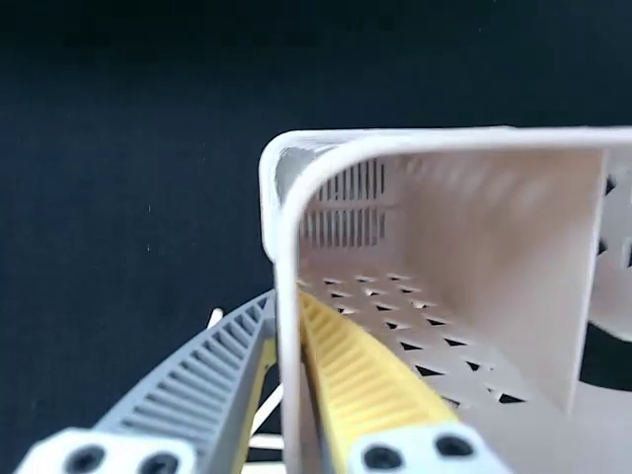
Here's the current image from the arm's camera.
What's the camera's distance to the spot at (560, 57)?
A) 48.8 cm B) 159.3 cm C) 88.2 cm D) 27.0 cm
D
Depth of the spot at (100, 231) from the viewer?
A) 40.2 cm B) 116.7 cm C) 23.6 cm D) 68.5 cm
C
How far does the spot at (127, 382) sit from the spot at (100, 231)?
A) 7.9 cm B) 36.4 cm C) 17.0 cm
A
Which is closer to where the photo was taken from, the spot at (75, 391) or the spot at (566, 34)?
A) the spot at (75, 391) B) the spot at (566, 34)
A
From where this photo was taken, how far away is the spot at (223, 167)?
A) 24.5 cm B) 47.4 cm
A
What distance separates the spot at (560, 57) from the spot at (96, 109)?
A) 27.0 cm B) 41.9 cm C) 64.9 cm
A
